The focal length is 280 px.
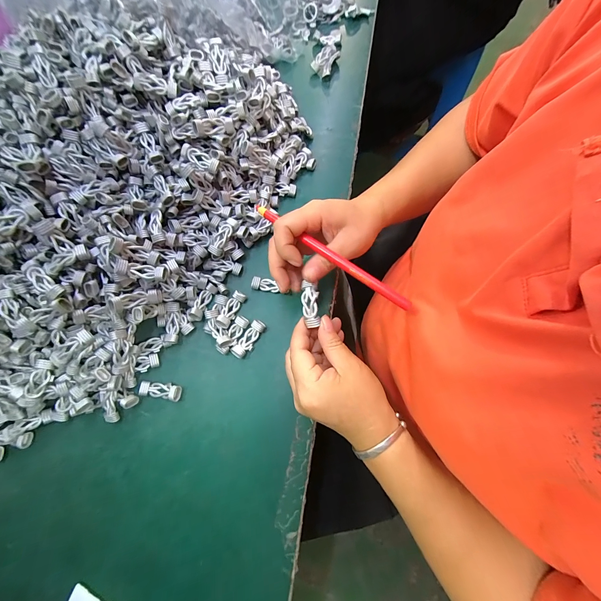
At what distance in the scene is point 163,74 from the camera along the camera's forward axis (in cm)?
32.5

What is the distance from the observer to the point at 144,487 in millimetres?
273

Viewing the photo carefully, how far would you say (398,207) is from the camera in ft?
0.928

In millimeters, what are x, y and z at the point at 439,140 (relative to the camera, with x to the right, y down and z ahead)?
(147, -168, 291)

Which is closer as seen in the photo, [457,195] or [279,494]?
[457,195]

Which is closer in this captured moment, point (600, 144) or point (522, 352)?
point (600, 144)

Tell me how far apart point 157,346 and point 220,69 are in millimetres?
313

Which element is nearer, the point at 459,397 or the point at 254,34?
the point at 459,397

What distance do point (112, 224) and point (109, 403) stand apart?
0.183 meters

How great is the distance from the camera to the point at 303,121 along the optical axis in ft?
1.232

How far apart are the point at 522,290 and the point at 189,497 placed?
1.085 ft

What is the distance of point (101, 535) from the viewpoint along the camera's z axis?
261 mm

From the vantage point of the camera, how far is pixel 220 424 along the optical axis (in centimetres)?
29.0

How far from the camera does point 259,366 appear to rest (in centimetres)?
30.3

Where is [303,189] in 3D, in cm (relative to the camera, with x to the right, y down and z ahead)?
(0.3, -14.7, 36.4)

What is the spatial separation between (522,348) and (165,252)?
0.322 m

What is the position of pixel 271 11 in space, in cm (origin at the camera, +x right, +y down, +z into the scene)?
(-4.6, -46.8, 44.6)

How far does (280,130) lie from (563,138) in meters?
0.264

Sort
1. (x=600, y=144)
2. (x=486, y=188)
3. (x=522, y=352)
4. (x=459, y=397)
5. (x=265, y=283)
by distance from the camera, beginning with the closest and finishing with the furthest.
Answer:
(x=600, y=144) → (x=522, y=352) → (x=459, y=397) → (x=486, y=188) → (x=265, y=283)

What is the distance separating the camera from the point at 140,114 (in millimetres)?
314

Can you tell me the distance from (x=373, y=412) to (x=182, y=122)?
1.139 feet

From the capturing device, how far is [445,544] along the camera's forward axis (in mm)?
200

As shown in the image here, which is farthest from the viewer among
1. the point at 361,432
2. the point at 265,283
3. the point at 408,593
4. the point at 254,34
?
the point at 408,593
